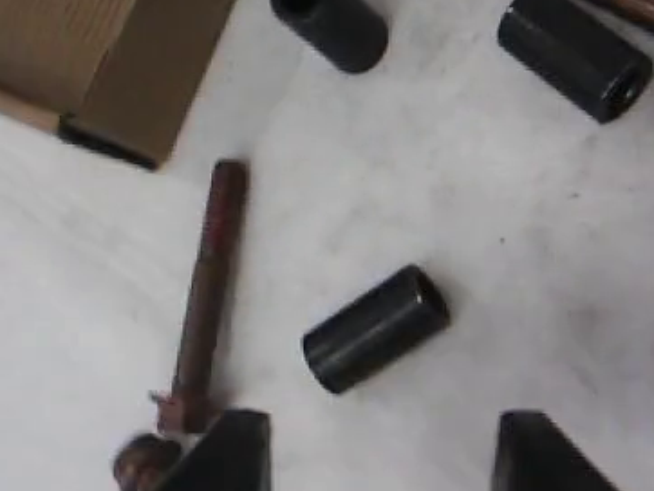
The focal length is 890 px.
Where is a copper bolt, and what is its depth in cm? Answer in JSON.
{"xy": [185, 410], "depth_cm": 23.0}
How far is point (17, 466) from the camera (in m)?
0.271
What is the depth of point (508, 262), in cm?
21.6
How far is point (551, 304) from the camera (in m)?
0.210
